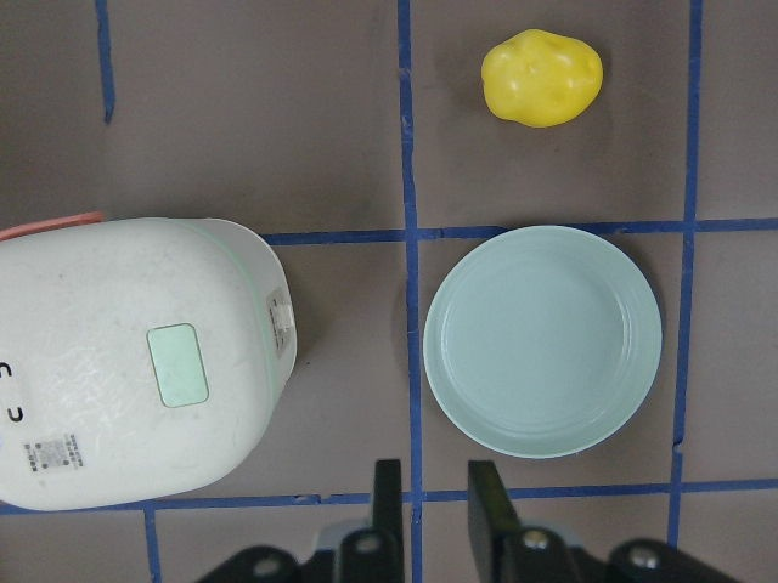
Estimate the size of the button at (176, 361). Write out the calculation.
Actual span ~ 4.4 cm
Edge pixels: (169, 326), (186, 404)
Span in the image = sqrt((186 - 169)**2 + (404 - 326)**2) = 80 px
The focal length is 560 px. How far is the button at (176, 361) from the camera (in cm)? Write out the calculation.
Depth = focal length * actual span / span in the image = 560 * 4.4 / 80 = 30.8 cm
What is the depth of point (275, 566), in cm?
10.4
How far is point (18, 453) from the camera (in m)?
0.310
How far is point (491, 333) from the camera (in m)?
0.488
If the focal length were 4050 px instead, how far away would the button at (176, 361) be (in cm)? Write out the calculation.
Depth = focal length * actual span / span in the image = 4050 * 4.4 / 80 = 222.8 cm
